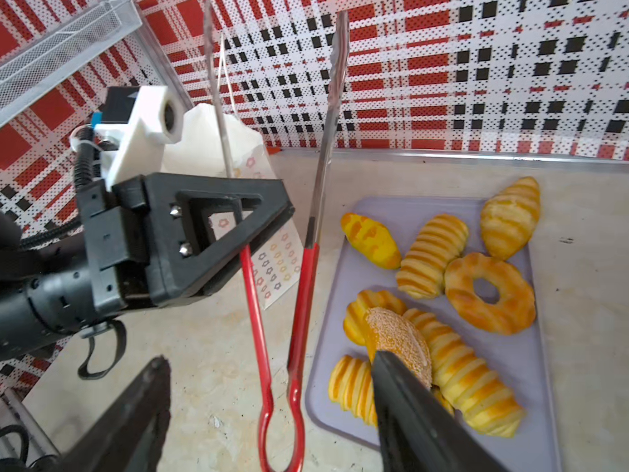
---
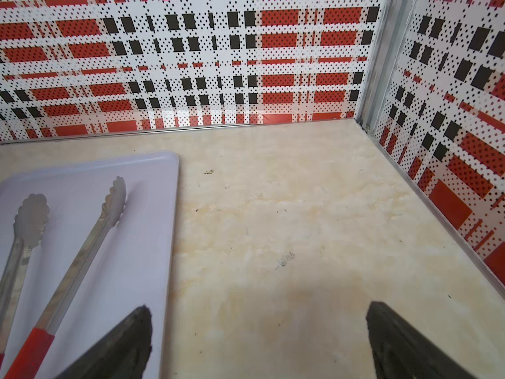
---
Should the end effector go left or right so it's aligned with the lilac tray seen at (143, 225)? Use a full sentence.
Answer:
The side of the gripper that the lilac tray seen at (143, 225) is on is the left.
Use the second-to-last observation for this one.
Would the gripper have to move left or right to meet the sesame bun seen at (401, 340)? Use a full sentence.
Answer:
To center on the sesame bun seen at (401, 340), the arm must translate right.
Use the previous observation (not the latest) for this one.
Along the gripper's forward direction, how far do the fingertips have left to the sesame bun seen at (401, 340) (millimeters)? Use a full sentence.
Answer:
The fingertips would draw level with the sesame bun seen at (401, 340) after a forward move of 178 mm.
